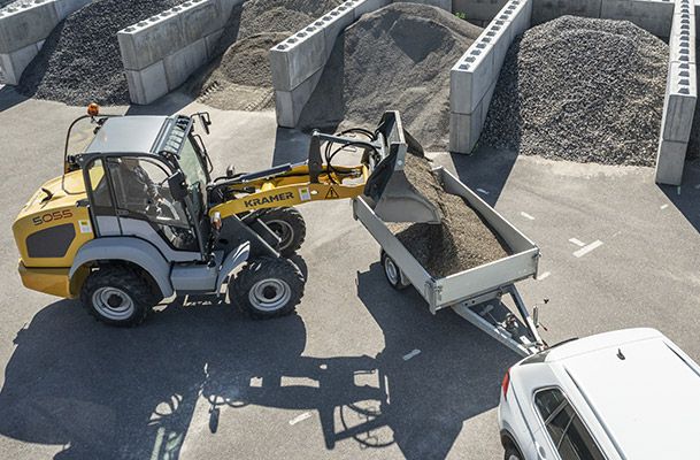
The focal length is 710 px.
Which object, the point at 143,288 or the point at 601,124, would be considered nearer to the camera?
the point at 143,288

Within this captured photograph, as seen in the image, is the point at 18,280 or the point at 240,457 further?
the point at 18,280

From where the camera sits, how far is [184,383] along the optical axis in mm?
8797

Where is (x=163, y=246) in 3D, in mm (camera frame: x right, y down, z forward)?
(-2427, 217, 9258)

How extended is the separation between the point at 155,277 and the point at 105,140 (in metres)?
1.83

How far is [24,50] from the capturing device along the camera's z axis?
60.3ft

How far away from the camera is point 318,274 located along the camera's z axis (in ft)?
35.1

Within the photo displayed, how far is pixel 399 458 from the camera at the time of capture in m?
7.63

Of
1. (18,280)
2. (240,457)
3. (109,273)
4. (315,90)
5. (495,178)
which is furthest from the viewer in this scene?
(315,90)

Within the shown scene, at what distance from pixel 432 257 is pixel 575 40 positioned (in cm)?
800

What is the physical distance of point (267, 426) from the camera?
814 cm

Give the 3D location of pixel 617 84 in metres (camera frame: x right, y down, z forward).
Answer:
(5.33, -2.89, 14.13)

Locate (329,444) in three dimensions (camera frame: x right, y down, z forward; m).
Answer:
(-0.23, 2.37, 7.86)

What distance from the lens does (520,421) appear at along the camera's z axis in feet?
21.9

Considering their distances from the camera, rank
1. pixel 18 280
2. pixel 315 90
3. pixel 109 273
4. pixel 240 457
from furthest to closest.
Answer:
1. pixel 315 90
2. pixel 18 280
3. pixel 109 273
4. pixel 240 457

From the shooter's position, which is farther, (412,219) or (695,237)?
(695,237)

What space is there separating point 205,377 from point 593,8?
1321 centimetres

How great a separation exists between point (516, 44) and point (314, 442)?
36.0 ft

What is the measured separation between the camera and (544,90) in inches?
571

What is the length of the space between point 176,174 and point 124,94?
32.1 feet

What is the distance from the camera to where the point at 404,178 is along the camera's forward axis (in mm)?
8734

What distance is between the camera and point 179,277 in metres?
9.23

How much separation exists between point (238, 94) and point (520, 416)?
1189cm
